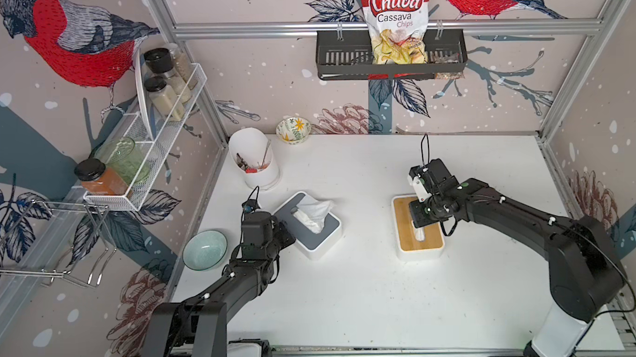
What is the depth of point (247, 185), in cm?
106.7
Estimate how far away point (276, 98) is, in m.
1.161
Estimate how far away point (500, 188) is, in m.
1.075
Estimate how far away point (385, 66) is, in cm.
89.1
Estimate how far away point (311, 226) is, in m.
0.941
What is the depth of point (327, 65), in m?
0.939
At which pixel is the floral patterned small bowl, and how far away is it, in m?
(291, 130), 1.227 m
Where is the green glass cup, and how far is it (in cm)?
(125, 159), 66.3 cm
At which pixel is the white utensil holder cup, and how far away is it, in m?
(251, 149), 1.009 m
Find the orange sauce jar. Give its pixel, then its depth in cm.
(99, 180), 60.5 cm
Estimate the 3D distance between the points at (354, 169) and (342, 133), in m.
0.199
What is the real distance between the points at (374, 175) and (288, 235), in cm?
38.2
